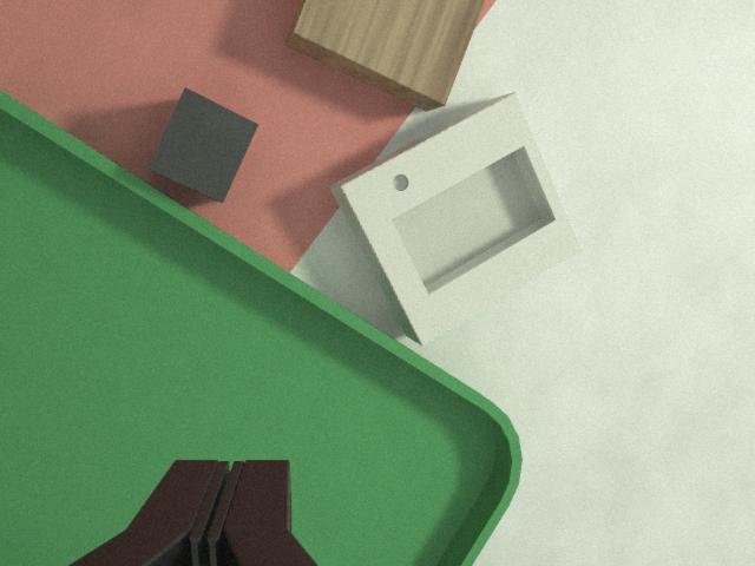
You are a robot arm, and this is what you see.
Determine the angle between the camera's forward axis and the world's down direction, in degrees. 18
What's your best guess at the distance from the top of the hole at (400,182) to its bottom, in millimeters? 4
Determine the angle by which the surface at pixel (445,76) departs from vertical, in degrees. 90
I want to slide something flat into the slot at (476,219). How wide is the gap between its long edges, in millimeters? 46
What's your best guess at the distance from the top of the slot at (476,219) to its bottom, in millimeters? 16
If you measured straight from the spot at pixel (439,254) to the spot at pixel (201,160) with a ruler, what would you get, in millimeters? 141
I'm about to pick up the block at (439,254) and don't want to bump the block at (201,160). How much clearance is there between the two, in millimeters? 50
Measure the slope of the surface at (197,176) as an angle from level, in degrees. 0
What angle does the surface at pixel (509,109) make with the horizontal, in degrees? 0
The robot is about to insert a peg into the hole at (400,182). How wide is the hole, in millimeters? 9
